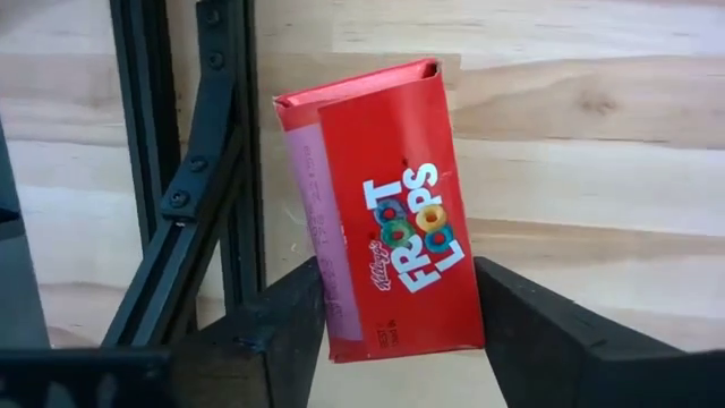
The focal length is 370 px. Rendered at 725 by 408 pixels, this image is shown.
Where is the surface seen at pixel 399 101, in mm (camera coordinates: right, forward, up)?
(7, 80, 23)

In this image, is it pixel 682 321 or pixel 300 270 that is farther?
pixel 682 321

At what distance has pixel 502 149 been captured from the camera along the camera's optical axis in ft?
0.643

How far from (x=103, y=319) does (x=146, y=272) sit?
164 millimetres

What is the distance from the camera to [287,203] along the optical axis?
22.6cm

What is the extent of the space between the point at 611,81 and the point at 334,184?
0.169 meters

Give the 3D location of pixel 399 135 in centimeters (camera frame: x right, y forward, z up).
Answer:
(0.7, 8.1, 1.6)

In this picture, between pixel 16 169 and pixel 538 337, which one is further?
pixel 16 169

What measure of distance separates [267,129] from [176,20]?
0.080 m

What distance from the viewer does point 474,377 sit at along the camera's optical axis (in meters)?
0.236

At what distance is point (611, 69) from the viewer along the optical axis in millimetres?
177

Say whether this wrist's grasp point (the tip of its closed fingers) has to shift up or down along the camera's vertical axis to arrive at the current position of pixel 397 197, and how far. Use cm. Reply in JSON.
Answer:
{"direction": "up", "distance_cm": 2.1}

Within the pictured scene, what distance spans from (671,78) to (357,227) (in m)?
0.185

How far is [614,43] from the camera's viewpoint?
174 mm

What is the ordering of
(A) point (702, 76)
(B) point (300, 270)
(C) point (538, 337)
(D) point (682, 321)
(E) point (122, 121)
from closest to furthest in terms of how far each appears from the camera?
(C) point (538, 337) < (B) point (300, 270) < (A) point (702, 76) < (D) point (682, 321) < (E) point (122, 121)

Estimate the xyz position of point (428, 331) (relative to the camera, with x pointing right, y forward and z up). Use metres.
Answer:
(0.015, 0.088, -0.030)

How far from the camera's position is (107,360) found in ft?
0.116

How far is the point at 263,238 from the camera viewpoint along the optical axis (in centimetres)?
23.3

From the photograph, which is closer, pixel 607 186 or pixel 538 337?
pixel 538 337

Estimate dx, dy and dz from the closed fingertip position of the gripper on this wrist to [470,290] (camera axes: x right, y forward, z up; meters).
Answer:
(0.015, -0.022, -0.001)

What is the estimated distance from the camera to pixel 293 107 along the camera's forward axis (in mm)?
82

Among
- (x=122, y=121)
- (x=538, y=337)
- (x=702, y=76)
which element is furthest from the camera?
(x=122, y=121)

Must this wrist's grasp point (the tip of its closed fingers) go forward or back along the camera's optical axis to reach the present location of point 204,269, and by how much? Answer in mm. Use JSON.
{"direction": "forward", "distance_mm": 64}

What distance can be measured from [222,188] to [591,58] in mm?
194

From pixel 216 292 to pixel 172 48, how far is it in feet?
0.505

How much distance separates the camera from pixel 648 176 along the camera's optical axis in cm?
18.7

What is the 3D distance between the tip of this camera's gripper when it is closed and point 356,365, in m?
0.166
